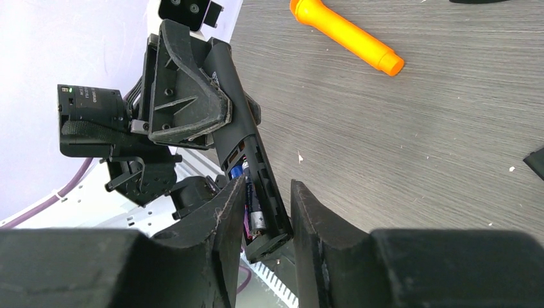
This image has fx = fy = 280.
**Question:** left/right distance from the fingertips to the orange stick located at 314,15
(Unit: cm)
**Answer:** 6.8 cm right.

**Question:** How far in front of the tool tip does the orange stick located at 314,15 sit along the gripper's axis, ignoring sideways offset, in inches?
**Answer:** 14.6 in.

